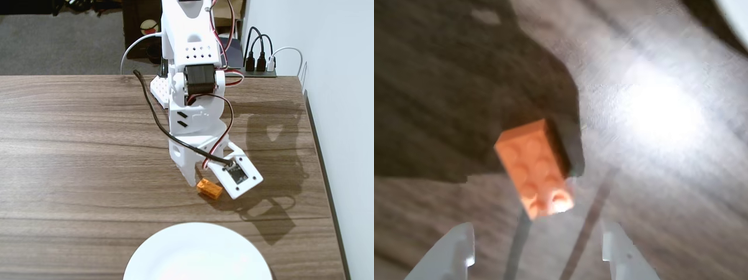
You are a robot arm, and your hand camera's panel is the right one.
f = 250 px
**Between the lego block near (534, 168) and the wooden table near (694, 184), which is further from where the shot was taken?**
The more distant is the wooden table.

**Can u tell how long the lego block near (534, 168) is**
It's about 3.4 cm long.

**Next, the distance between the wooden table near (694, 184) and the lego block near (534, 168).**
Approximately 7.2 cm.

